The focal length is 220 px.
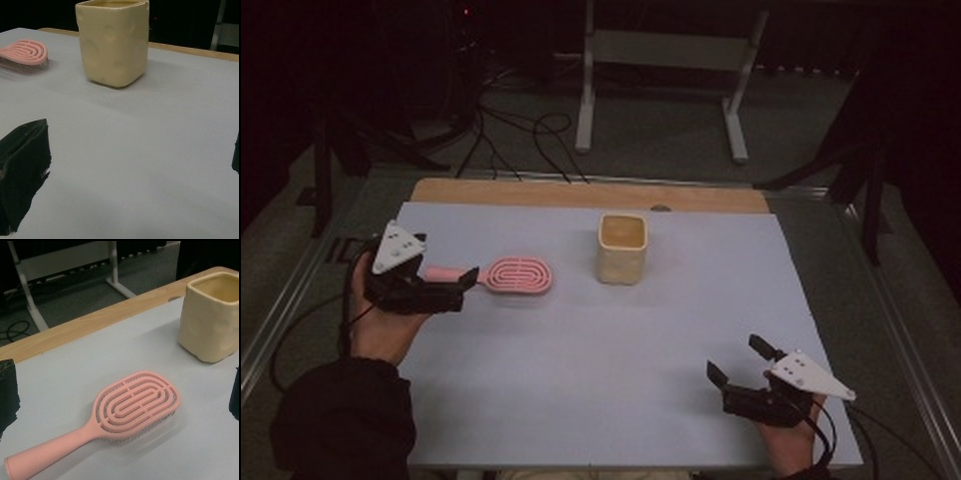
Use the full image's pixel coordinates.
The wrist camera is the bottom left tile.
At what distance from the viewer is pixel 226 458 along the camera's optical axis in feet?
0.826

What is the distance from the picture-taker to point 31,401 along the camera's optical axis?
313mm

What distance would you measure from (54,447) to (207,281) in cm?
32.0

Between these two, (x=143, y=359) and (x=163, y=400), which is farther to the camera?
(x=143, y=359)

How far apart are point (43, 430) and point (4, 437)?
0.168ft

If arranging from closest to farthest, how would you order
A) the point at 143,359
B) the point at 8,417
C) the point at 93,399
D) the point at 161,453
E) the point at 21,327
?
the point at 8,417 < the point at 161,453 < the point at 93,399 < the point at 143,359 < the point at 21,327

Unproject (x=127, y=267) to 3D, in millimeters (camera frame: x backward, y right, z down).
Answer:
(-2256, 85, -968)

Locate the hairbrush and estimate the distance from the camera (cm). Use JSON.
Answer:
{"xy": [136, 405], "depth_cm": 26.7}

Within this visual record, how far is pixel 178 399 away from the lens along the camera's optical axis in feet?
0.897

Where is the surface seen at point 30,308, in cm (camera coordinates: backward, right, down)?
(-163.6, -69.5, -40.7)

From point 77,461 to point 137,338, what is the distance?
24.3cm

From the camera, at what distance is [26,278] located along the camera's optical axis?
1.542 metres

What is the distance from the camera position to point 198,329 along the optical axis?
1.082ft

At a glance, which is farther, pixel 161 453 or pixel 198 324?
pixel 198 324

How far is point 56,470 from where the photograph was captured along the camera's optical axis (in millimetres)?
244

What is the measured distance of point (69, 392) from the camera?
0.324m

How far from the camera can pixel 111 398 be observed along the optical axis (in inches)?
10.88

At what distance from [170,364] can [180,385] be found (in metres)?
0.045
